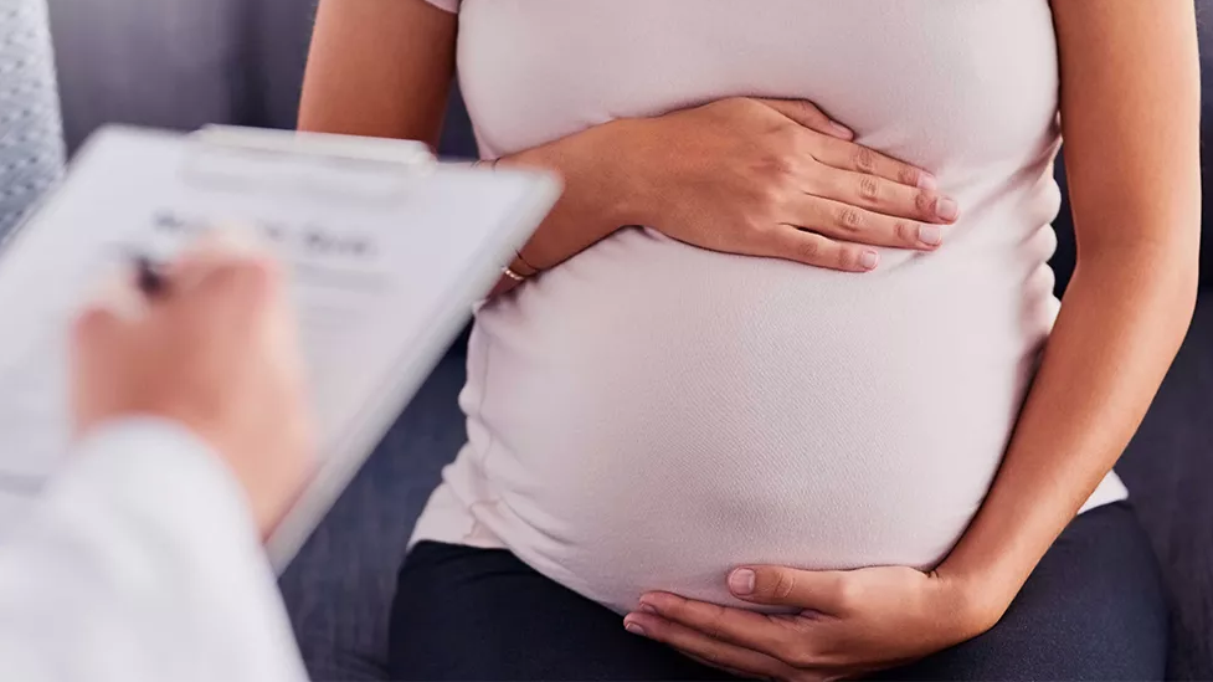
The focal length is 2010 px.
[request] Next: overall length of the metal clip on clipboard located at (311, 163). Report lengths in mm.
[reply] 99
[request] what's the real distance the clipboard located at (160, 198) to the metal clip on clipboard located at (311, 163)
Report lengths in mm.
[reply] 62
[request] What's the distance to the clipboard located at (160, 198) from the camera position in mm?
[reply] 813
